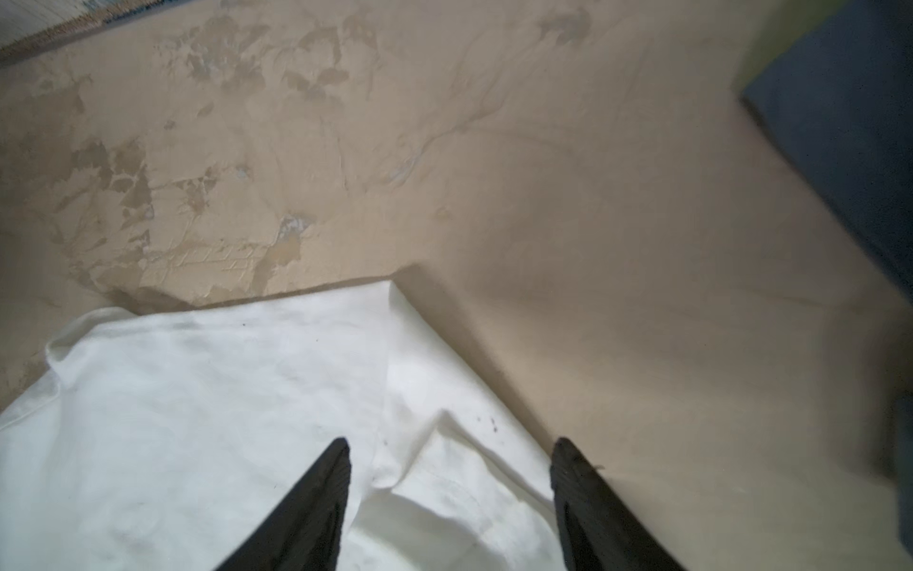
Relative to my gripper, is the white cloth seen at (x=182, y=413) on the left or the right?
left

Give me the range from the camera to the white cloth. No need to be exact.
19 cm

